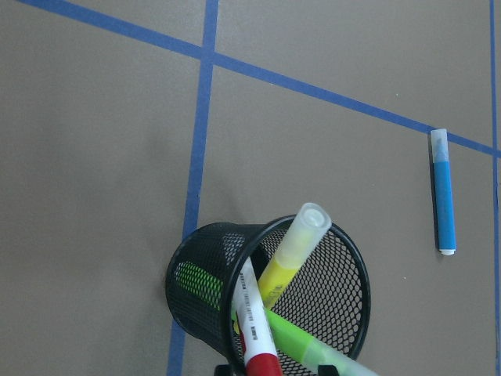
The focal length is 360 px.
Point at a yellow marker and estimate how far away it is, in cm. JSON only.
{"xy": [311, 222], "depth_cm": 16.4}
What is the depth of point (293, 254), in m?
0.18
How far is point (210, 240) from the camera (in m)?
0.22
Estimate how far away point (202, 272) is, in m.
0.20
